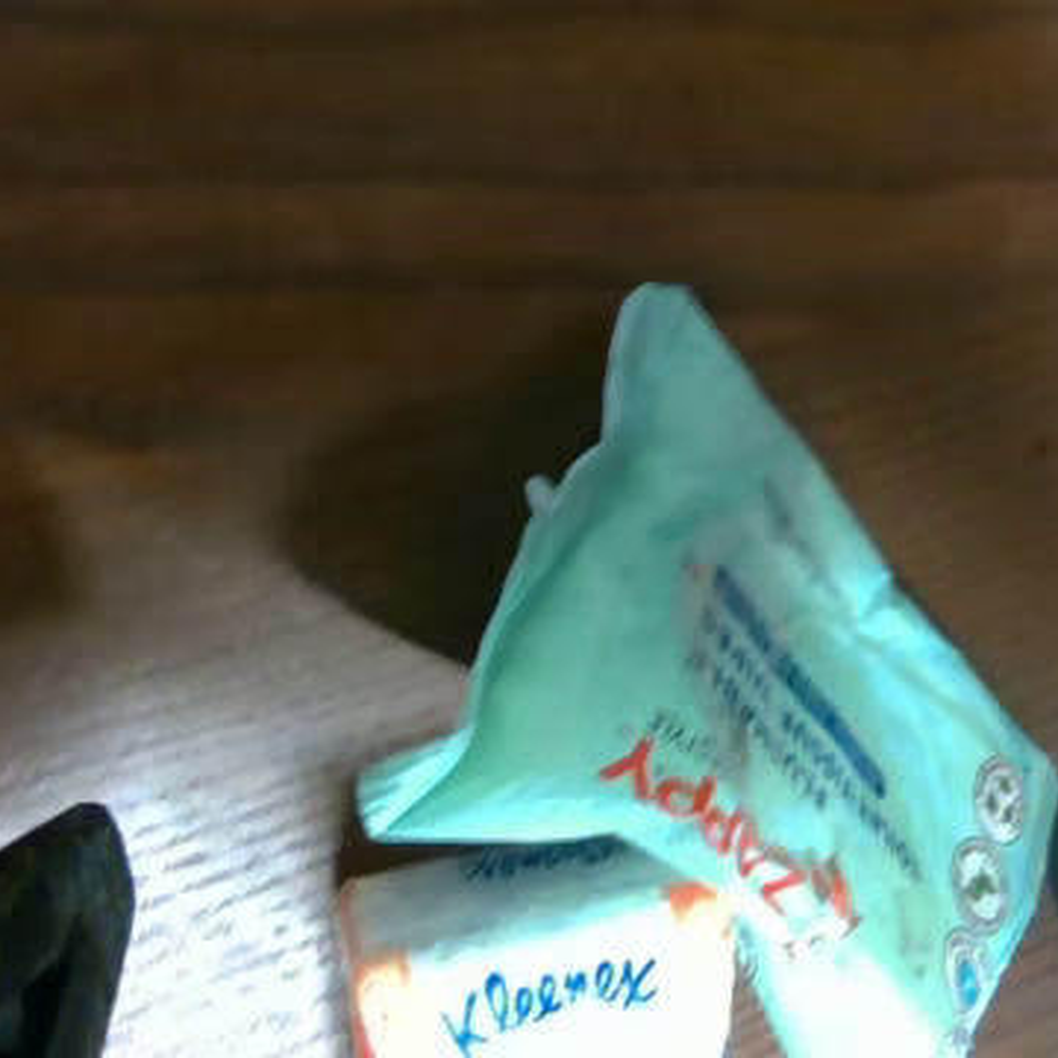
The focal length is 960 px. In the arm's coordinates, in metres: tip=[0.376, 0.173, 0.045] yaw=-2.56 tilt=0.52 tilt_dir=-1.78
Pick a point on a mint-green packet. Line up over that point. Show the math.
Mint-green packet: pixel (730, 709)
Going straight down, the gripper lands at: (503, 806)
Gap right in the image ≈ 0.033 m
Gap up in the image ≈ 0.008 m
Image right, in the arm's axes = (cos(yaw), sin(yaw)) = (cos(-2.56), sin(-2.56)) = (-0.836, -0.549)
Image up, in the arm's axes = (-sin(yaw), cos(yaw)) = (0.549, -0.836)
Move = gap right · image right + gap up · image up = 0.033 · (-0.836, -0.549) + 0.008 · (0.549, -0.836) = (-0.023, -0.025) m
Goal = tip + move = (0.376, 0.173) + (-0.023, -0.025) = (0.353, 0.148) m
Distance to move = √((-0.023)² + (-0.025)²) = 0.034 m
Lined up before the move (within 0.02 m)? 0.034 ≥ 0.02, so no
